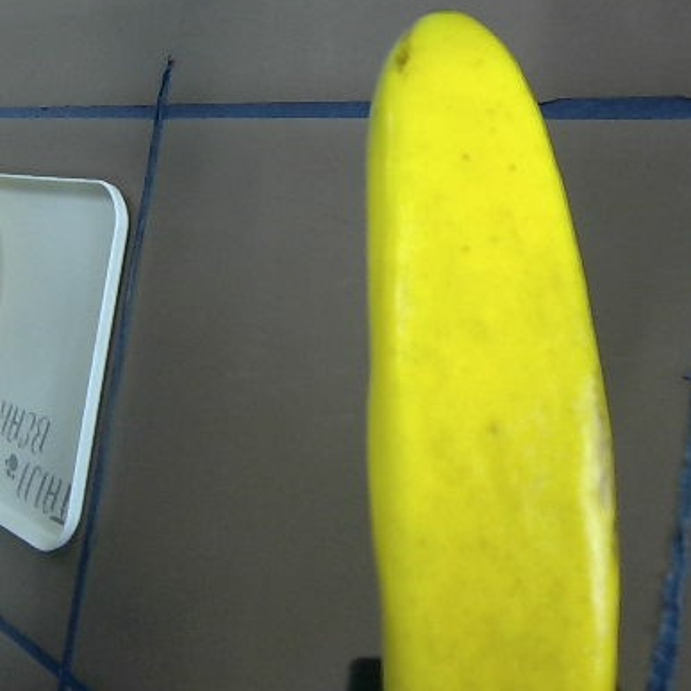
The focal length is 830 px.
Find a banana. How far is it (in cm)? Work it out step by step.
Location: (490, 424)
Edge pixels: (371, 358), (594, 348)
Size in the image = √((594 − 371)² + (358 − 348)²) = 223 px
True size ≈ 3.3 cm
Distance = focal length × true size / size in the image = 830 × 3.3 / 223 = 12.3 cm
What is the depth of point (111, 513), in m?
0.568
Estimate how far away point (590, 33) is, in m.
0.385
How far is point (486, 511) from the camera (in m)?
0.111
